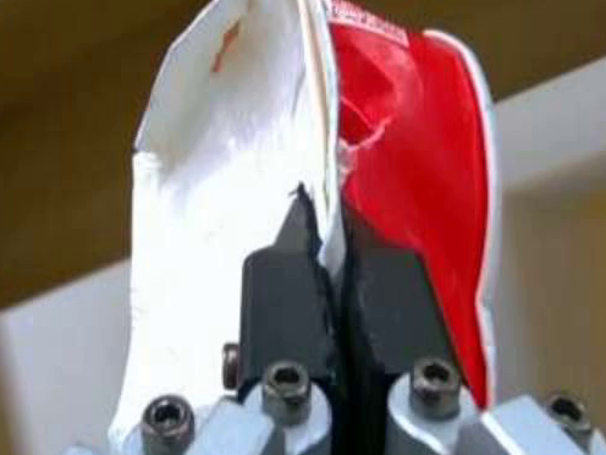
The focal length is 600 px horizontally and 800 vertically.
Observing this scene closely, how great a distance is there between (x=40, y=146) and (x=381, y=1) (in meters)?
0.416

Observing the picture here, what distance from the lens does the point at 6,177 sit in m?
0.707

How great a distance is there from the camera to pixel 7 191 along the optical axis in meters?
0.709

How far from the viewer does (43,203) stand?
27.74 inches

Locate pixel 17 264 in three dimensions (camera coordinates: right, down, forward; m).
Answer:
(-0.356, 0.035, 0.717)

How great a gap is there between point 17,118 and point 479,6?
0.533m

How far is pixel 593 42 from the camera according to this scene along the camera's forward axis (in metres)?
0.604

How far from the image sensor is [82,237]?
70.2 cm

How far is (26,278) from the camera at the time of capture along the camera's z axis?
0.718 metres

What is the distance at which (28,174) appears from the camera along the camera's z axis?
703mm

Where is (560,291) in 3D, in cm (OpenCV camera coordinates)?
(23.1, 4.4, 55.0)

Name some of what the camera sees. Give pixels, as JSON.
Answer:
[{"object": "red-and-white wrapper", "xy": [255, 129]}]

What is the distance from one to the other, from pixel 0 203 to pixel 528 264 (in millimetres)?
617

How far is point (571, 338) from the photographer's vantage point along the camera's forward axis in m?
0.542

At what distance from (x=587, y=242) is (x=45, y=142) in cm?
58.0
